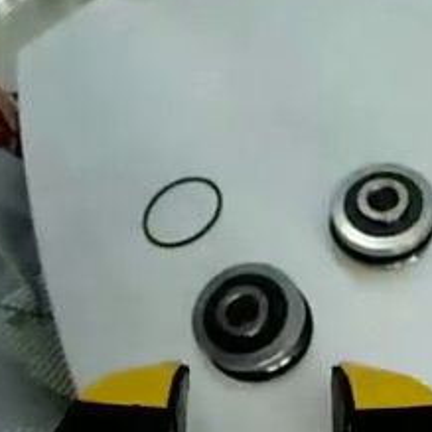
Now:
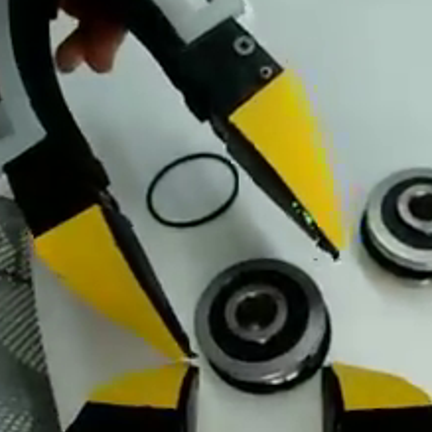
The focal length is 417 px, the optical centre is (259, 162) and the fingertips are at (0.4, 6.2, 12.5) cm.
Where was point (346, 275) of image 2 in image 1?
[321, 268]
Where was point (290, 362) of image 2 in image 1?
[277, 350]
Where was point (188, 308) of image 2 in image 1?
[186, 315]
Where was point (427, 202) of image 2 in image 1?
[384, 194]
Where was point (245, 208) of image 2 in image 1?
[228, 222]
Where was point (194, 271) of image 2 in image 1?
[188, 283]
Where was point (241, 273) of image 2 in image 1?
[227, 278]
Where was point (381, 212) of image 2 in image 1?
[344, 208]
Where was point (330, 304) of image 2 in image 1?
[308, 297]
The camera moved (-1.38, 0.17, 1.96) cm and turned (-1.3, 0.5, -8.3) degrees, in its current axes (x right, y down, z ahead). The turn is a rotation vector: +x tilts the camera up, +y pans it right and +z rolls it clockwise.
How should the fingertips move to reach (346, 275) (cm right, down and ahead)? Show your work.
Match in image 1: (321, 268)
Lens distortion: small
With the camera's turn undone = (321, 268) rotated by (1.3, -0.5, 8.3) degrees = (302, 265)
Parallax in x = 302 - 346 = -44 px
Pixels from centre = 302 - 259 = 43 px
Depth = (focal length * move right - pixels from centre * move ahead) / parallax = (417 * (-1.38) - 43 * 1.96) / (-44) = (-575.46 - 84.28) / (-44) = -659.74 / (-44) = 15.0 cm
Right of the camera: about 3.2 cm
Down from the camera: about 4.2 cm
From the fingertips = (right, down, depth) - fingertips = (3.2, 4.2, 15.0) - (0.4, 6.2, 12.5) = (2.8, -2.0, 2.5) cm
Between the fingers? no
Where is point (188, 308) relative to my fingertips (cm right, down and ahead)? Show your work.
Match in image 1: (186, 315)
Lens distortion: too large to triangulate
Depth by eye: about 14.8 cm
Right of the camera: about -2.7 cm
Down from the camera: about 5.5 cm
From the fingertips = (right, down, depth) - fingertips = (-2.7, 5.5, 14.8) - (0.4, 6.2, 12.5) = (-3.1, -0.7, 2.3) cm
Between the fingers? no
